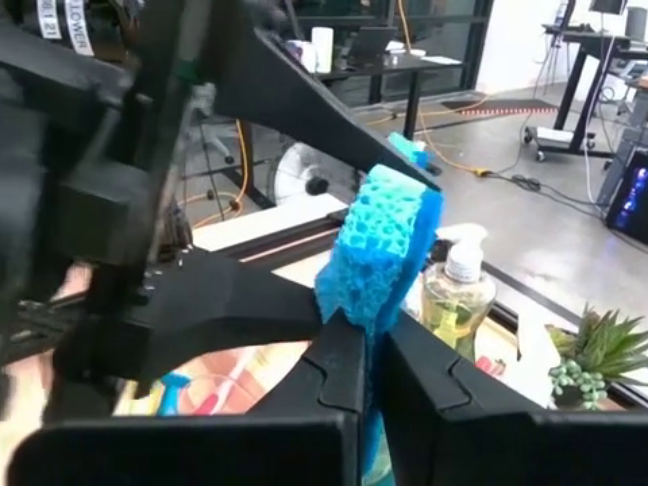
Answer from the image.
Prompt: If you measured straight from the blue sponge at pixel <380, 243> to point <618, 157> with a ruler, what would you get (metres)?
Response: 3.36 m

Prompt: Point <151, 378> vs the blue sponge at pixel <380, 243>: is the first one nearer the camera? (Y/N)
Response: N

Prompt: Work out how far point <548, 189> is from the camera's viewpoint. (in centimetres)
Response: 313 cm

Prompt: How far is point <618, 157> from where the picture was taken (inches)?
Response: 110 in

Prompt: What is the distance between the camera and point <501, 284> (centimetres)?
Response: 216 cm

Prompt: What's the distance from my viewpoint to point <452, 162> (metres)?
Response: 3.48 m

